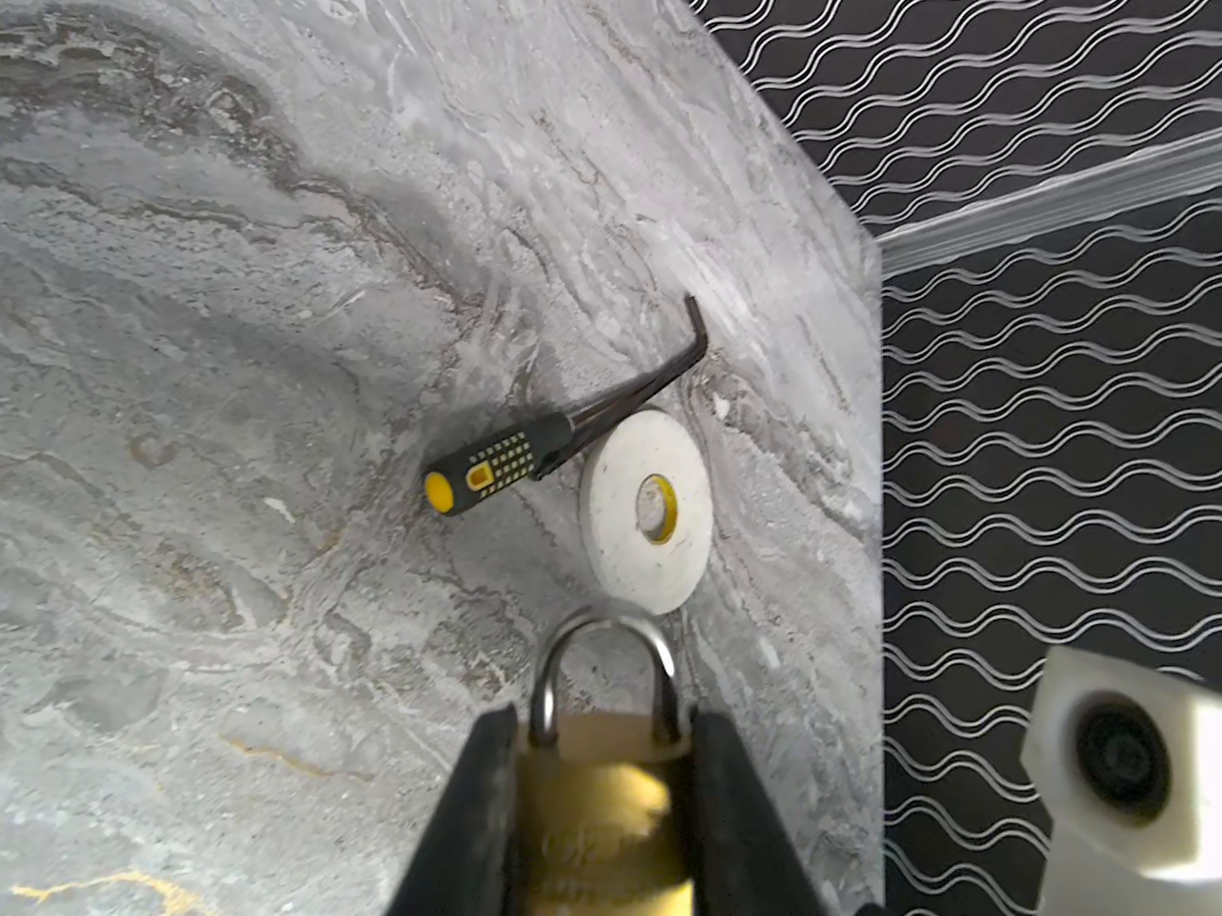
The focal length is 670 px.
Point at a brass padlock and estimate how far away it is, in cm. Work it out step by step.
Pixel: (601, 765)
Opposite edges: (519, 779), (683, 776)
Size in the image = √((683 - 519)² + (779 - 776)²) = 164 px
True size ≈ 1.9 cm
Depth = focal length × true size / size in the image = 670 × 1.9 / 164 = 7.8 cm
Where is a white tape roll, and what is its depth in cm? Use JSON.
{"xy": [648, 564], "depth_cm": 41.8}
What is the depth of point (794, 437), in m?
0.596
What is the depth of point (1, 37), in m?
0.234
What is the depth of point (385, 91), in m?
0.345
